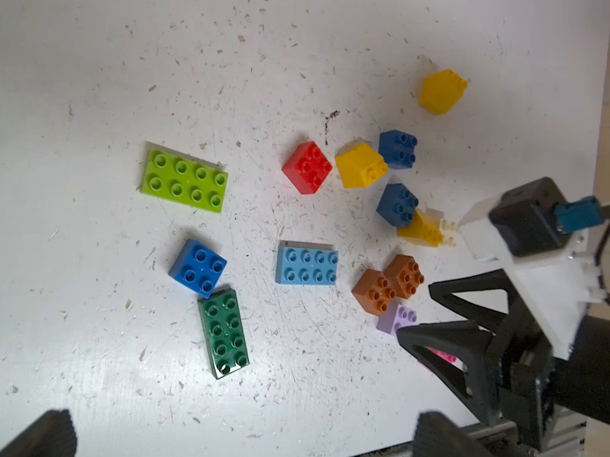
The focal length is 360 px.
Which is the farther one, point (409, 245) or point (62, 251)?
point (409, 245)

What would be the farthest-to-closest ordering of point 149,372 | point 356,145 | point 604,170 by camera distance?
point 604,170, point 356,145, point 149,372

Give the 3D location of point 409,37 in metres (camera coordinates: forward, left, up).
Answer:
(0.410, -0.108, 0.194)

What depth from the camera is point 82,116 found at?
219 mm

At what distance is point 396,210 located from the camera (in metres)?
0.381

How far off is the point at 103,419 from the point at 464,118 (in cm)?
48.6

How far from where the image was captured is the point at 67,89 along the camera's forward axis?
8.39 inches

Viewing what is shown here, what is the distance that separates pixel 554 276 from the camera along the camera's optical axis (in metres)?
0.229

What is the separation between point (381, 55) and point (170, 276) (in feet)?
0.978

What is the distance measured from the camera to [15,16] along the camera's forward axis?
194mm

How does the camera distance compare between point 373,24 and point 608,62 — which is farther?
point 608,62

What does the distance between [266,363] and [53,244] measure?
0.201 m

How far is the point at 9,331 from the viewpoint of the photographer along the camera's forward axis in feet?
0.651

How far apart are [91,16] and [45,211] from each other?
128 millimetres

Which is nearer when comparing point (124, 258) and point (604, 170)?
point (124, 258)

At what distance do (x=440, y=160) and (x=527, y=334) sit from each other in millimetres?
247

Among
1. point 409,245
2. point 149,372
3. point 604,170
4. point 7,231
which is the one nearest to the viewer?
point 7,231

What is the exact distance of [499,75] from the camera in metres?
0.514

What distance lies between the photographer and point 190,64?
0.865 feet

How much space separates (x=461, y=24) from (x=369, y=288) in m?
0.321

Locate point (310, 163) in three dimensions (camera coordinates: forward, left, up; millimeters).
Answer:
(310, -2, 52)

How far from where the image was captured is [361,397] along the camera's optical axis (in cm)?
39.4

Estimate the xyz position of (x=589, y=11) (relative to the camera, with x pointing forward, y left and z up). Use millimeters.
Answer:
(659, -445, 327)
